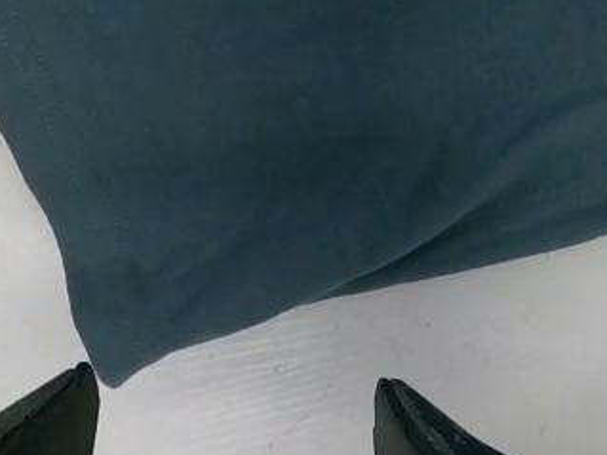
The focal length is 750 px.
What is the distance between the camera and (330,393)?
0.855ft

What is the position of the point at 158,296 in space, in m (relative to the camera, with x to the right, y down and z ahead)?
(-0.047, 0.022, 0.239)

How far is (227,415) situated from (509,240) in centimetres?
11.4

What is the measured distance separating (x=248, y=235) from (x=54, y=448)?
0.411 ft

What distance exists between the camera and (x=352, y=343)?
10.02 inches

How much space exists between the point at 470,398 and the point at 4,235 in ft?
0.56

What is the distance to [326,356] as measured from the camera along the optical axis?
0.839 ft

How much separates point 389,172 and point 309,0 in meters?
0.06

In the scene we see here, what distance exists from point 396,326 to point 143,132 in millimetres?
105

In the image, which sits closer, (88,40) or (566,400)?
(88,40)

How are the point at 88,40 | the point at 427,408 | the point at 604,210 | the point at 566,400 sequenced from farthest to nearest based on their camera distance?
the point at 566,400 → the point at 604,210 → the point at 88,40 → the point at 427,408

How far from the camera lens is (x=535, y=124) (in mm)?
230

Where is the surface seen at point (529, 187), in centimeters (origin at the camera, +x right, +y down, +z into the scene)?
(7.0, -1.2, 23.6)

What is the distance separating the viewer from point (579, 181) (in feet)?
0.78

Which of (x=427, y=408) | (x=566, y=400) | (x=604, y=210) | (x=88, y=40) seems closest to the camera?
(x=427, y=408)

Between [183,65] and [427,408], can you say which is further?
[183,65]

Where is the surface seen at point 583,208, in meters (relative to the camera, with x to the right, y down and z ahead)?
(0.087, -0.005, 0.239)

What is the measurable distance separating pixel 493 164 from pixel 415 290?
0.158 feet

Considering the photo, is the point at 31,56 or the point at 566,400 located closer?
the point at 31,56

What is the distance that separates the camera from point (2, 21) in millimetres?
214

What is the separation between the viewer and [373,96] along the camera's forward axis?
0.23 meters

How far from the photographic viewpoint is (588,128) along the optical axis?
0.760ft

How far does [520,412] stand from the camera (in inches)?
10.54
